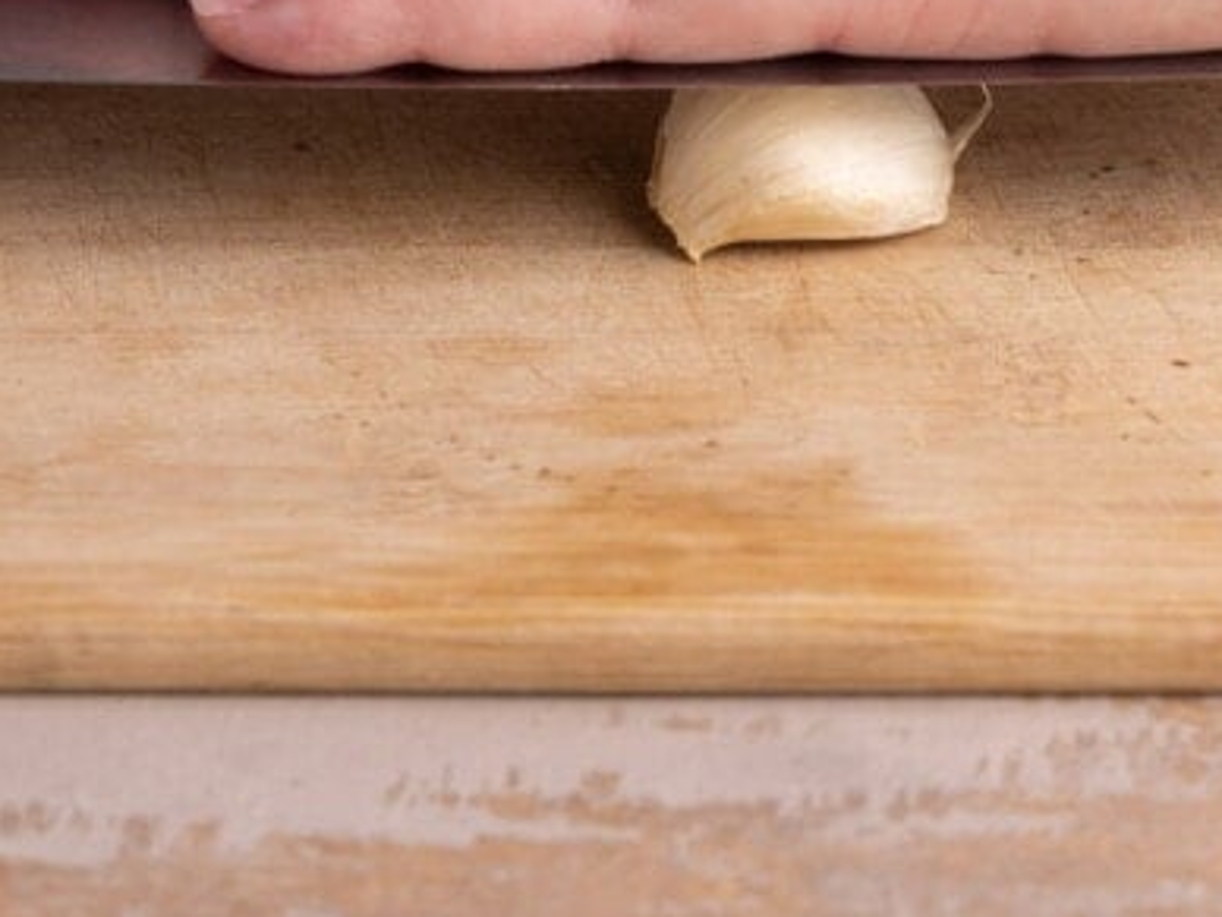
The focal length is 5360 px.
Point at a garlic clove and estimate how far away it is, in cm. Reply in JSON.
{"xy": [804, 162], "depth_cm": 48.6}
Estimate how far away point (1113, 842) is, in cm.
43.2
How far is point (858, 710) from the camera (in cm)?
44.5
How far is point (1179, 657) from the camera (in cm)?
44.5
